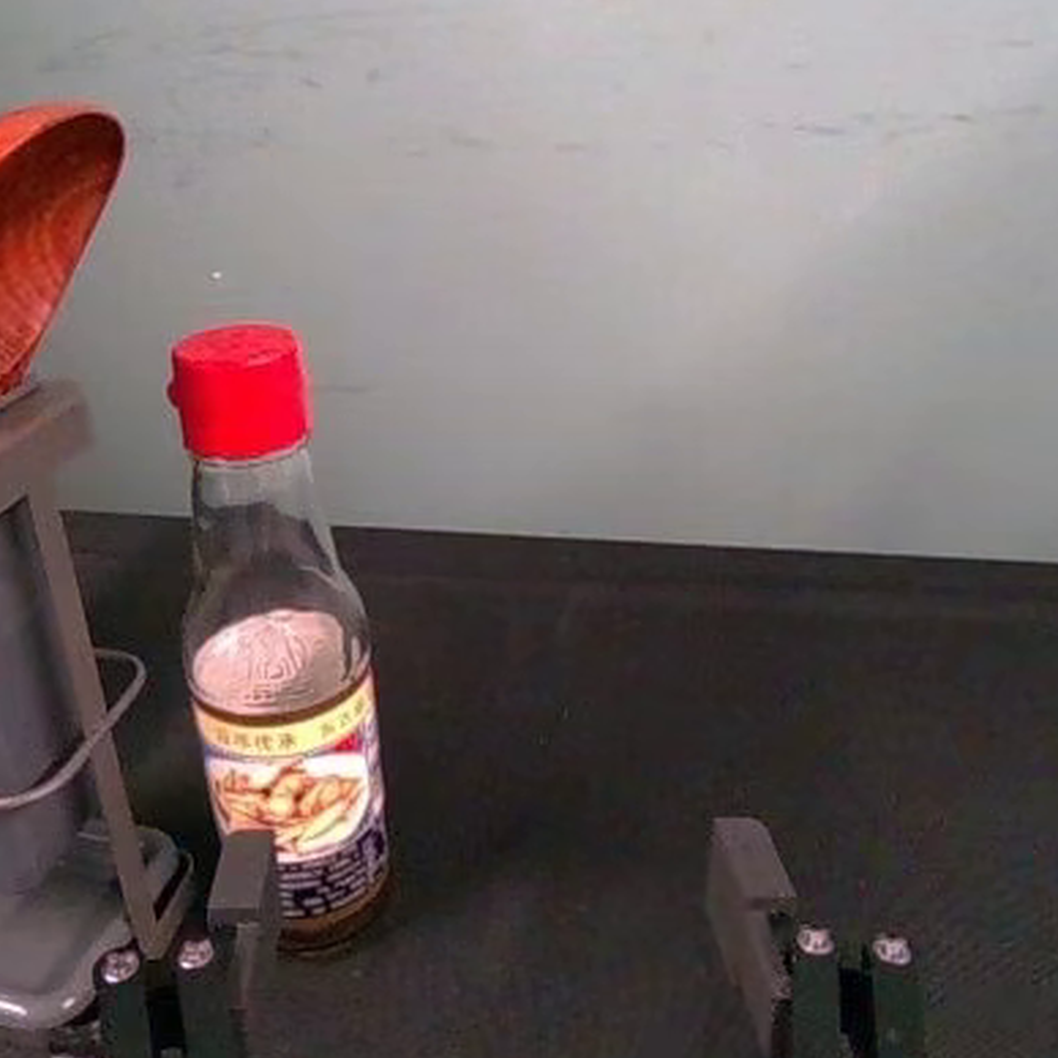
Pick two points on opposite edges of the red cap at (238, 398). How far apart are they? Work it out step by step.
Actual span ≈ 3.3 cm
Edge pixels: (229, 329), (247, 458)
Span in the image = sqrt((247 - 229)^2 + (458 - 329)^2) = 130 px
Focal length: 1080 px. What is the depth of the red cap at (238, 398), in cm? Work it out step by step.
Distance from the camera = focal length * actual span / span in the image = 1080 * 3.3 / 130 = 27.4 cm
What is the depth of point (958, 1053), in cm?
28.4
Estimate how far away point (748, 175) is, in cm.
70.4
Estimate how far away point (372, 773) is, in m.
0.310
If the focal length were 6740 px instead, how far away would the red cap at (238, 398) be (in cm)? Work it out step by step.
Distance from the camera = focal length * actual span / span in the image = 6740 * 3.3 / 130 = 171.1 cm
